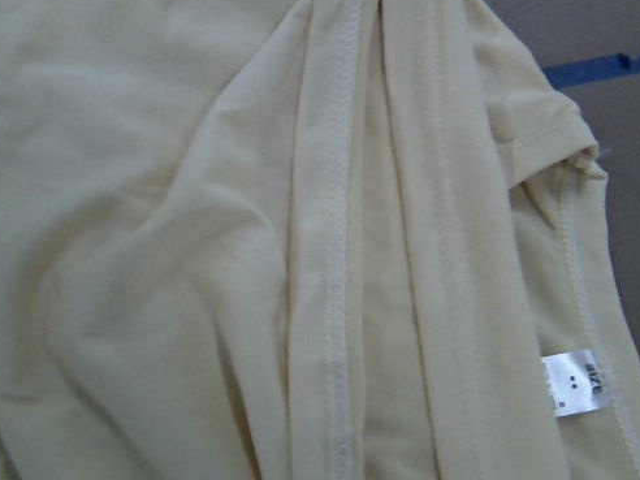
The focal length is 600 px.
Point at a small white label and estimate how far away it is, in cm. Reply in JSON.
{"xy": [571, 372], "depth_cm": 20.5}
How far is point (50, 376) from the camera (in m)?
0.203
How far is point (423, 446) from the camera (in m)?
0.195
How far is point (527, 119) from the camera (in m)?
0.225
